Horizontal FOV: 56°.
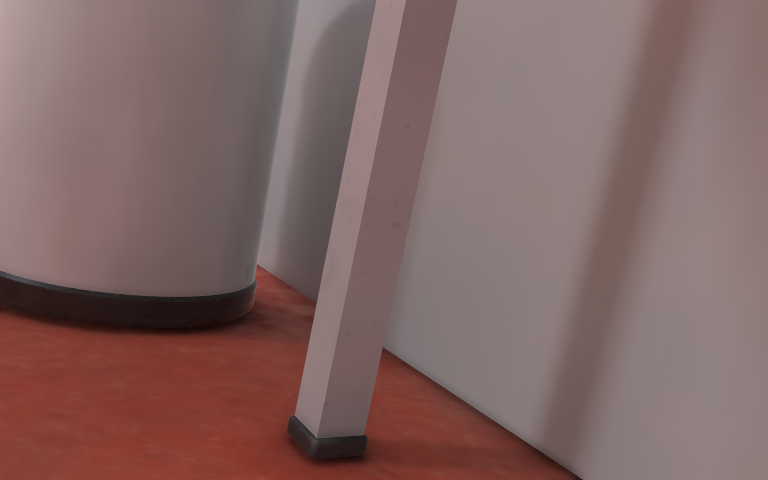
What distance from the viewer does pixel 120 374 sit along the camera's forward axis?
46.4 cm

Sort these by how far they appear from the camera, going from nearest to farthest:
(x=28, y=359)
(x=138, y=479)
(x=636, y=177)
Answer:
1. (x=138, y=479)
2. (x=636, y=177)
3. (x=28, y=359)

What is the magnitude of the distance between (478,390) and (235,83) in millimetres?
299

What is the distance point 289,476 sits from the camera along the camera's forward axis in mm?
372

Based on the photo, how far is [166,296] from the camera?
56.3 cm

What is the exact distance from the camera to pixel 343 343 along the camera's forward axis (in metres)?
0.385

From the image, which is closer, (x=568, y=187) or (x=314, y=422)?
(x=314, y=422)

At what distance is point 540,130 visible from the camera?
0.489 m

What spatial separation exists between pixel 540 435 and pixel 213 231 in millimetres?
296

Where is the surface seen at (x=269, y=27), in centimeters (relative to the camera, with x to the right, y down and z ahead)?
(-9.2, -17.2, 57.9)

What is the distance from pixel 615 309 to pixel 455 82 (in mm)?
240

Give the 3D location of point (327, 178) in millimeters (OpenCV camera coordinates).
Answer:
(-59, -64, 749)

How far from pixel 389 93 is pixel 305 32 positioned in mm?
503

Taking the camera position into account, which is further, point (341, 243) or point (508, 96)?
point (508, 96)

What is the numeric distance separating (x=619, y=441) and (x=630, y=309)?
76 millimetres

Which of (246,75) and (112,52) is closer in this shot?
(112,52)

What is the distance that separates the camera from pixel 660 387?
1.291ft

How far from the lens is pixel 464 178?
555mm

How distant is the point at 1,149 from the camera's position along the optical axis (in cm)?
54.3

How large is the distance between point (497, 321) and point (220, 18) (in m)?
0.305

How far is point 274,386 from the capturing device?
0.493 metres

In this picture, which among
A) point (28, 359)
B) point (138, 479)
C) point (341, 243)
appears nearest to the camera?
point (138, 479)

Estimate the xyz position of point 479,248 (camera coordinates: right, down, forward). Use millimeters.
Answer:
(71, 6, 533)
